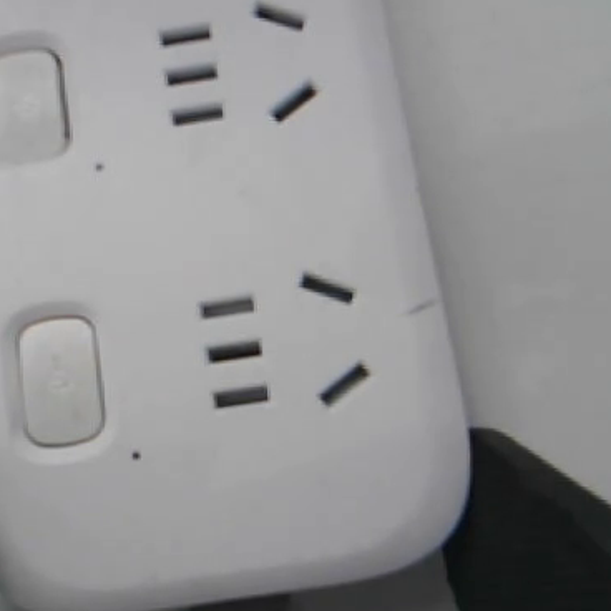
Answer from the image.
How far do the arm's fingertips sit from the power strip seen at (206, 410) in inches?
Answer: 0.9 in
